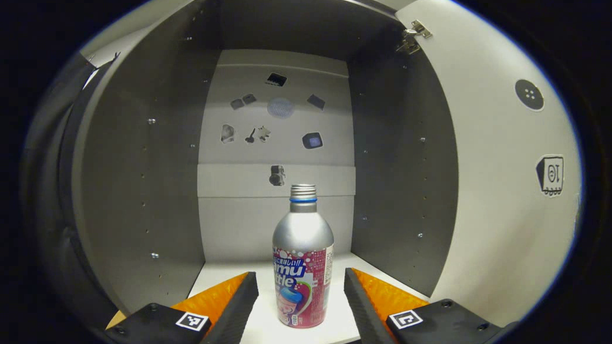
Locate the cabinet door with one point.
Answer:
(500, 180)

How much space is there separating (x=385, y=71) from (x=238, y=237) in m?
0.526

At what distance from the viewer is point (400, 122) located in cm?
30.8

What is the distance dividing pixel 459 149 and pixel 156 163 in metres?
0.376

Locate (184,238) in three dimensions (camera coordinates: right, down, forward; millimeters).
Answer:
(-205, 122, 254)

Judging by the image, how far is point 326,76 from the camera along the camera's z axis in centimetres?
48.3

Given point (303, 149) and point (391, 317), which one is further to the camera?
point (303, 149)

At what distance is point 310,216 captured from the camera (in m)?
0.175

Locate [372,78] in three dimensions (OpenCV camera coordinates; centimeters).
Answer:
(15.8, -25.9, 38.7)

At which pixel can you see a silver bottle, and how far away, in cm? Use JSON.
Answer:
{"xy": [303, 256], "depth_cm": 15.9}

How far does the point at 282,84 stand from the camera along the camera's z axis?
44.7 cm

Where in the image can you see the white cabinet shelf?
(229, 274)

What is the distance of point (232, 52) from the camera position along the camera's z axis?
403mm

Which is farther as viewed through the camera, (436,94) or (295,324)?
(436,94)

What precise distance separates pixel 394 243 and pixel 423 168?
16.2cm

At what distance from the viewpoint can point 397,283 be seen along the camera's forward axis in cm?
25.3

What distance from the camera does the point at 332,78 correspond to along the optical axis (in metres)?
0.487

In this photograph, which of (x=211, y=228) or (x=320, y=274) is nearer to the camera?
(x=320, y=274)

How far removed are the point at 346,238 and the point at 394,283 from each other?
0.205m

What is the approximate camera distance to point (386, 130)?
34.9 cm
